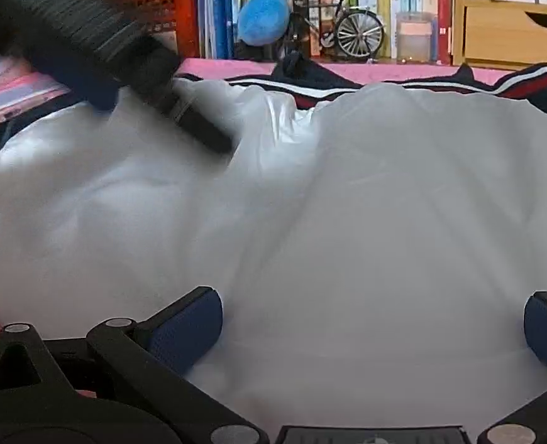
How far into the scene is the point at (463, 302), counting from the camera in cm? The range from the camera to the point at (463, 302) is 13.7 centimetres.
Which object, the point at (323, 319) or the point at (132, 379), has more distance to the camera? As for the point at (323, 319) and the point at (132, 379), the farther away is the point at (323, 319).
Which one is deeper in the image, the point at (414, 31) or the point at (500, 113)? Ranking the point at (500, 113) and the point at (414, 31) by depth, the farther comes out as the point at (414, 31).
So how far away from us is the point at (215, 333) in this picture in cm? The photo places the point at (215, 333) at a depth of 12.7 centimetres.
What's the straight distance from the point at (323, 319) over to the point at (215, 333) in cm? The point at (323, 319) and the point at (215, 333) sit about 3.4 centimetres from each other.
